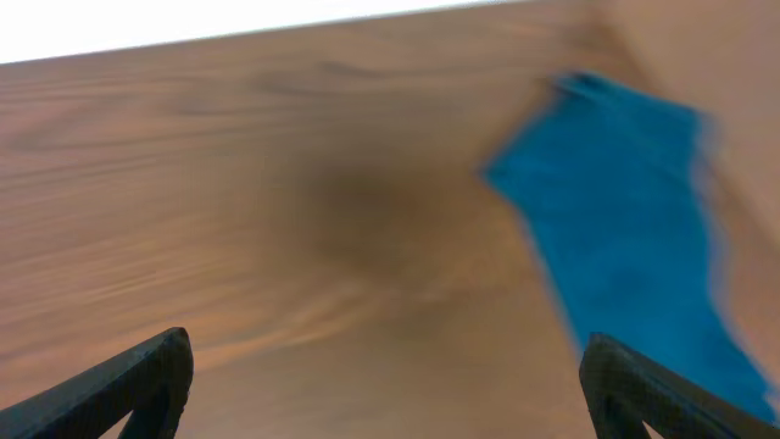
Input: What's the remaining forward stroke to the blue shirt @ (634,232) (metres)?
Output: 0.279 metres from the fingertips.
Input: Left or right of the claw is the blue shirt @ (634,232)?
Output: Right for the blue shirt @ (634,232).
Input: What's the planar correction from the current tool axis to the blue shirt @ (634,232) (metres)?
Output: The gripper should go 0.245 metres right and 0.104 metres down.
